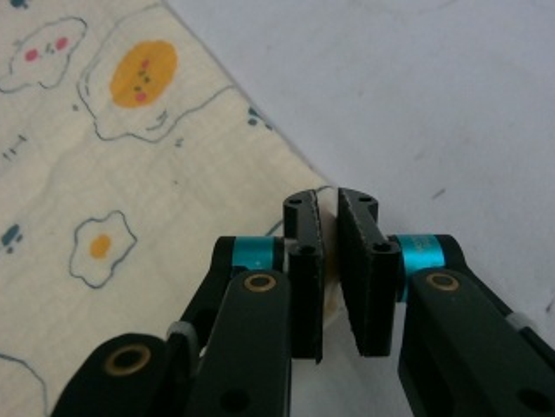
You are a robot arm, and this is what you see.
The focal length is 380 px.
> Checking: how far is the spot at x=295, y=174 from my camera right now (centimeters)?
13.5 cm
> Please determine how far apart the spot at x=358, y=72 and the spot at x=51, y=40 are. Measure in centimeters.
17.8 cm
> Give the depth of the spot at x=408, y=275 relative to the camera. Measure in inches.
3.1 in
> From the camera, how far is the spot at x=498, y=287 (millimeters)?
102 mm
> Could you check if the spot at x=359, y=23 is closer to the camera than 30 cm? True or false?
true
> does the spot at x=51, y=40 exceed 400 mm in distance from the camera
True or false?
false
